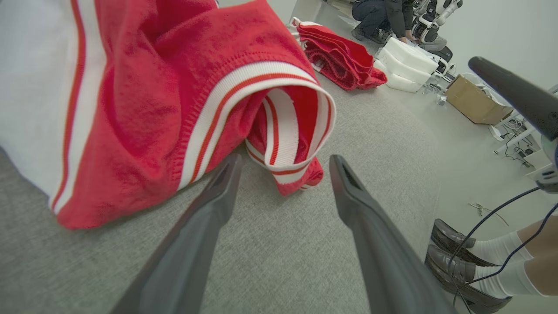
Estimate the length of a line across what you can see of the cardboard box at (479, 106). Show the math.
Physical size ≈ 59.1 cm
Edge pixels: (448, 87), (501, 120)
Size in the image = √((501 - 448)² + (120 - 87)²) = 62 px
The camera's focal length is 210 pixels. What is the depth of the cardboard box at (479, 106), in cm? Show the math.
Distance = focal length × physical size / size in the image = 210 × 59.1 / 62 = 200.2 cm
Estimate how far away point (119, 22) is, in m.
0.096
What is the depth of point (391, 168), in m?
0.258
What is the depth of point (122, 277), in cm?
9.7
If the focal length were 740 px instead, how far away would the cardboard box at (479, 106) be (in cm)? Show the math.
Distance = focal length × physical size / size in the image = 740 × 59.1 / 62 = 705.4 cm
